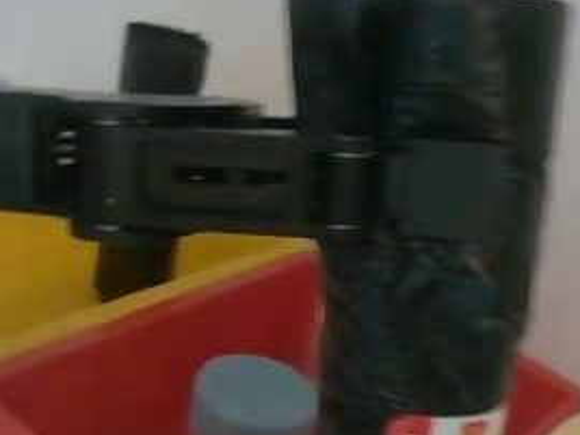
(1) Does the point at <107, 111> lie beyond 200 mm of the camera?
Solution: no
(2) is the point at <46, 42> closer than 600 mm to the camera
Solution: no
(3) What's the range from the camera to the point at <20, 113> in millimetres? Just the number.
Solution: 175
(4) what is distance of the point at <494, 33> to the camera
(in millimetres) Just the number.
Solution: 141
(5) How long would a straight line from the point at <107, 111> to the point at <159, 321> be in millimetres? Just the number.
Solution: 244
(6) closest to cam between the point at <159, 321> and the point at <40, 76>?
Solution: point at <159, 321>
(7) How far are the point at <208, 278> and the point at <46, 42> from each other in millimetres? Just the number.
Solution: 381
